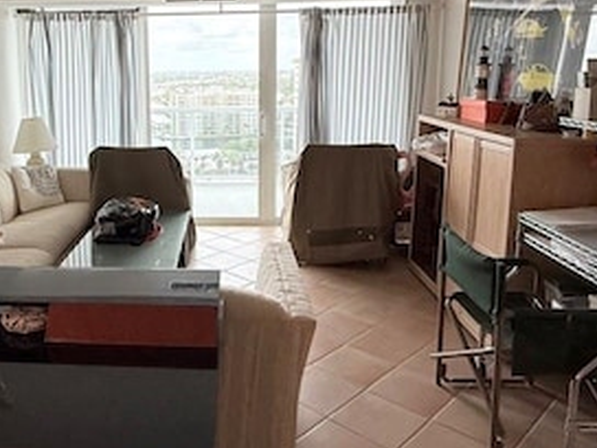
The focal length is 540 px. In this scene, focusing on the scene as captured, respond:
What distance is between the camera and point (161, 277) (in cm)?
163

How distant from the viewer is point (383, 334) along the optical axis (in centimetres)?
325

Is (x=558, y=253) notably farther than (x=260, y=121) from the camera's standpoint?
No

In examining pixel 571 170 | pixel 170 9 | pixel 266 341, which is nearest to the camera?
pixel 266 341

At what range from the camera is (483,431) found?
8.24 feet

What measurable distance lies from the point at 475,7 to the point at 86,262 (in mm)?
3176

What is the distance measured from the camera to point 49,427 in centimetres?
106

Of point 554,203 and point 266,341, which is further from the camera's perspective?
point 554,203

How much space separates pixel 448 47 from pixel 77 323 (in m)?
4.03

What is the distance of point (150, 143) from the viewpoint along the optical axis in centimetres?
488

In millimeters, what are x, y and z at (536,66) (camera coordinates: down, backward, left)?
(-926, -3271, -1288)

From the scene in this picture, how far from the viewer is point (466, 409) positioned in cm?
265

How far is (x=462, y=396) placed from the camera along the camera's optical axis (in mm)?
2747

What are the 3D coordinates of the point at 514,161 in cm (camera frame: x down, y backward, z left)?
(-32, -267, -93)

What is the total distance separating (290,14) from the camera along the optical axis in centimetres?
462

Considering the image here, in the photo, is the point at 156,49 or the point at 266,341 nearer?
the point at 266,341

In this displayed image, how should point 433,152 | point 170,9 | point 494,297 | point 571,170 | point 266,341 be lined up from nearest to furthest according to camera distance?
point 266,341 < point 494,297 < point 571,170 < point 433,152 < point 170,9

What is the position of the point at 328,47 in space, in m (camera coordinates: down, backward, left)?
(-1.59, -4.69, -0.21)

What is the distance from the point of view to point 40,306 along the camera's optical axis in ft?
4.60

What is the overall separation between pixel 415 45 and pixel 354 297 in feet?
7.70

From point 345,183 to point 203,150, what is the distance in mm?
1632

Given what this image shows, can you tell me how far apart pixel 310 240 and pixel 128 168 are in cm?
143

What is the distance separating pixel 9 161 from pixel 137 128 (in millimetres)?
1166
